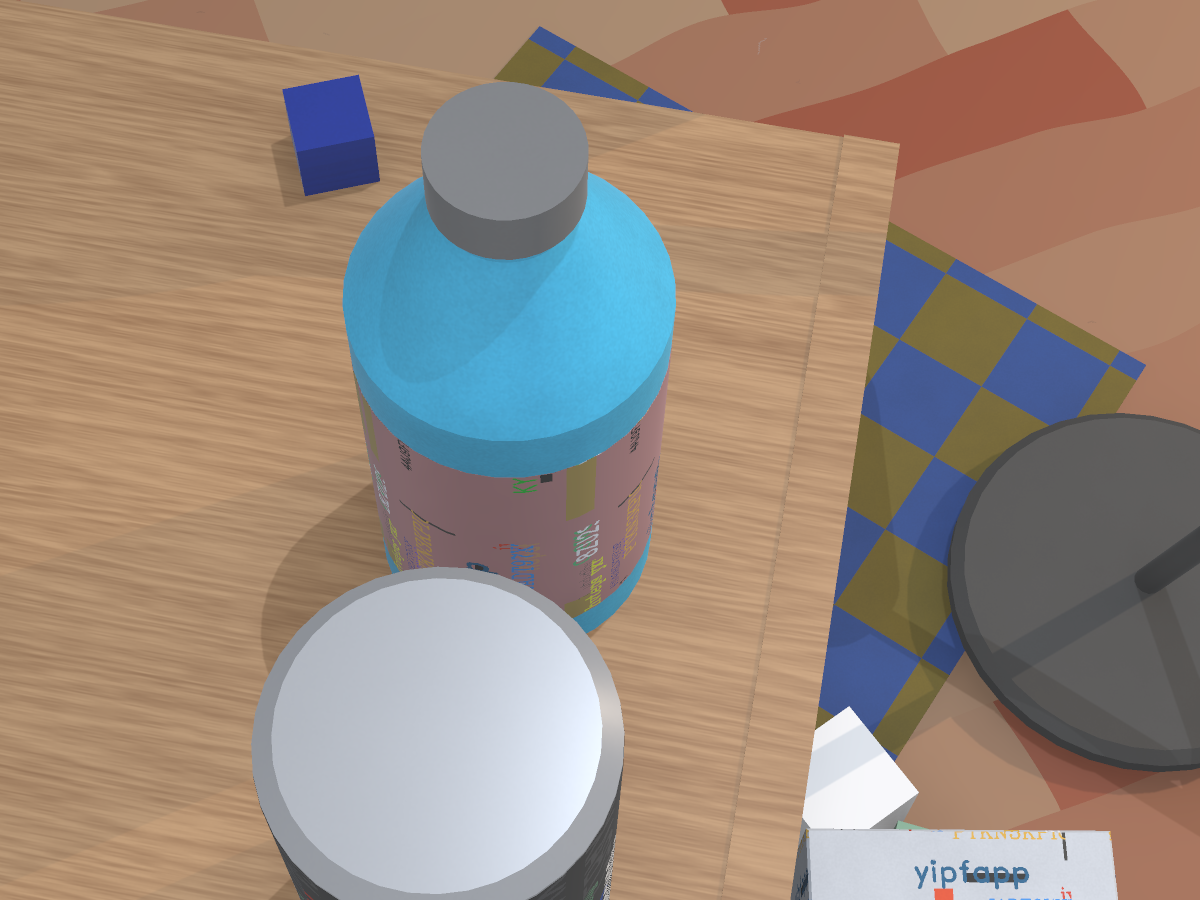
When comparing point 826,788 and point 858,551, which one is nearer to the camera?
point 826,788

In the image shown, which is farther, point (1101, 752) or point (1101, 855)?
point (1101, 752)

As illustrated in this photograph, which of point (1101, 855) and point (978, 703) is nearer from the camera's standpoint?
point (1101, 855)

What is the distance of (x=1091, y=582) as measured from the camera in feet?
2.79

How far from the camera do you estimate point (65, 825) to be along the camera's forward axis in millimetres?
473

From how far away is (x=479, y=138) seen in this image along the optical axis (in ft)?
1.20

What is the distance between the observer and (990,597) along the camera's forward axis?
0.85m

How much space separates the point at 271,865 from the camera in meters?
0.47

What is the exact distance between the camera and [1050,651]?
83.7cm

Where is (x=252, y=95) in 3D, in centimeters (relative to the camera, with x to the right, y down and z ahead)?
(-9.7, -9.9, 56.7)

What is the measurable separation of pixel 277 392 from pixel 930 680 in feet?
1.34

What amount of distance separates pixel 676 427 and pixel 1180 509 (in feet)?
1.36

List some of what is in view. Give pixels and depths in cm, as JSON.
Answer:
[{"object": "bottle", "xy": [513, 356], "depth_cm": 38.4}]

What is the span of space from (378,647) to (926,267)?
0.62 meters

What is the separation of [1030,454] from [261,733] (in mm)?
576

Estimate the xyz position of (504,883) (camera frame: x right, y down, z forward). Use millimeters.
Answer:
(-16, 74, 346)

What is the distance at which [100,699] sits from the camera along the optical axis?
487 mm

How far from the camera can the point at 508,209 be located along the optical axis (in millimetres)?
359
